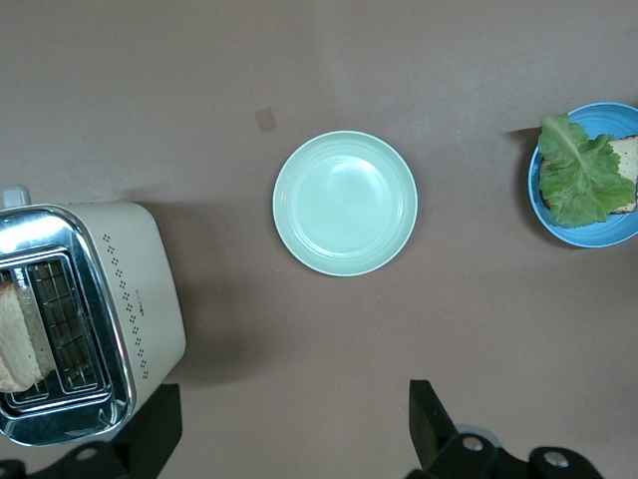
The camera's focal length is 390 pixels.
**Quick check: fingertips to the slice near (27, 361), along the approach axis, how far?
[A] 22 mm
[B] 98 mm
[C] 46 mm
[D] 208 mm**
D

**How much approach distance remains between the fingertips and the toaster?
[A] 442 mm
[B] 893 mm
[C] 219 mm**
C

**What is the vertical displacement of the toaster from the gripper axis in the gripper's own frame?
[A] down by 27 mm
[B] up by 27 mm**
B

**How far laterally do the gripper fingers have to travel to be aligned with the slice near (27, 361)?
[A] right by 281 mm
[B] left by 281 mm**
B

**How far must the arm move sideways so the gripper is aligned with the toaster?
[A] left by 220 mm
[B] right by 220 mm**
A

